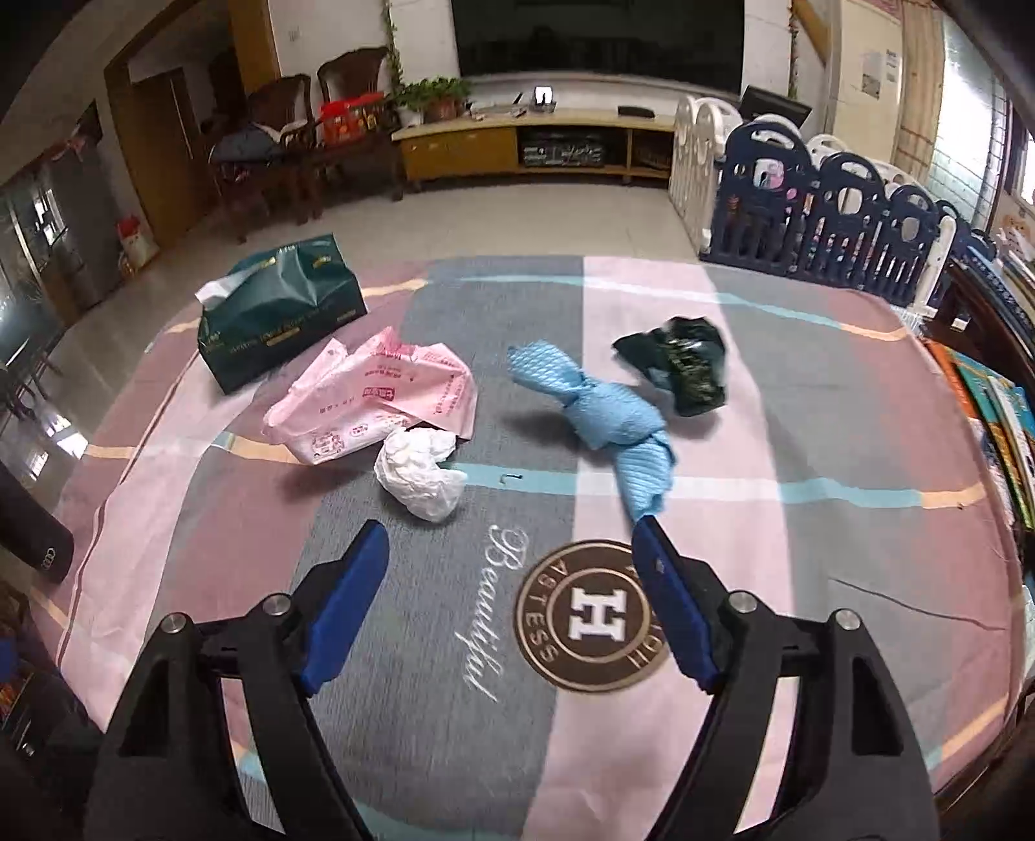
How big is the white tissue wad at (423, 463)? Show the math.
Actual size ≈ 4.9 cm
Endpoints: (408, 510), (435, 429)
Apparent size = √((435 − 408)² + (510 − 429)²) = 85 px
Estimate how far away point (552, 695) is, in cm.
15.1
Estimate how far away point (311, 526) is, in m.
0.21
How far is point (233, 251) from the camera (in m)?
1.92
